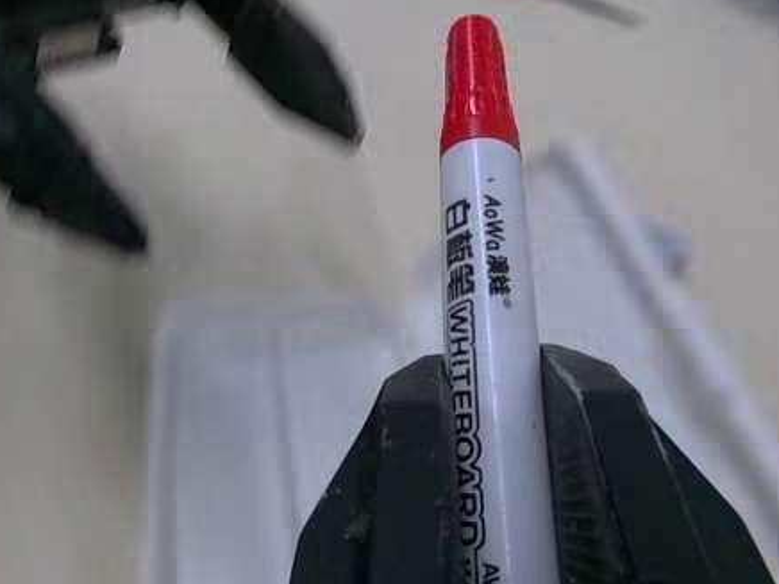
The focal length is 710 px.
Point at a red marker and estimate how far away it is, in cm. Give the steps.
Pixel: (479, 275)
Endpoints: (449, 376), (540, 370)
Size in pixels = sqrt((540 - 449)^2 + (376 - 370)^2) = 91 px
Physical size: about 1.2 cm
Depth = focal length * physical size / size in pixels = 710 * 1.2 / 91 = 9.4 cm
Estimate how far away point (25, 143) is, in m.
0.14
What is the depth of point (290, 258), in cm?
30.8
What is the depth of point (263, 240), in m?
0.31
